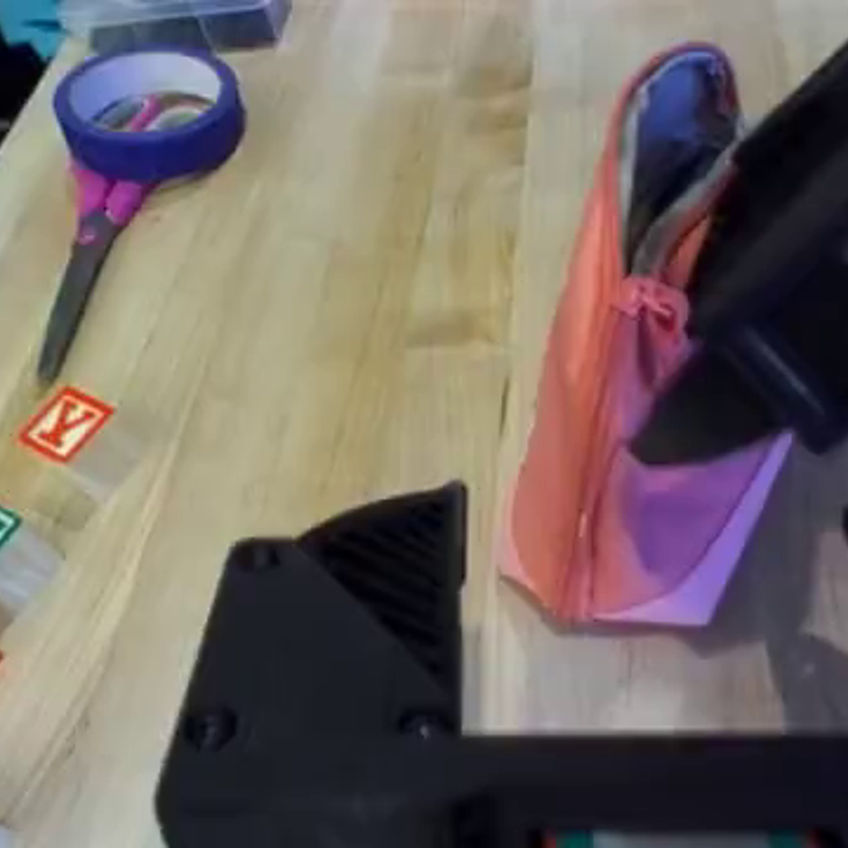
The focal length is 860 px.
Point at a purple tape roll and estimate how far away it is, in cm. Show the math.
Pixel: (147, 156)
Opposite edges: (62, 127), (242, 104)
Size in pixels = √((242 - 62)² + (127 - 104)²) = 181 px
True size ≈ 9.3 cm
Depth = focal length × true size / size in pixels = 860 × 9.3 / 181 = 44.2 cm
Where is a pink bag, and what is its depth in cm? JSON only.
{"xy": [625, 531], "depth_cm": 25.6}
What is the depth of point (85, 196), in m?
0.46
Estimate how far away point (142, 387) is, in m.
0.39
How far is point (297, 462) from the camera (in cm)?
35.4
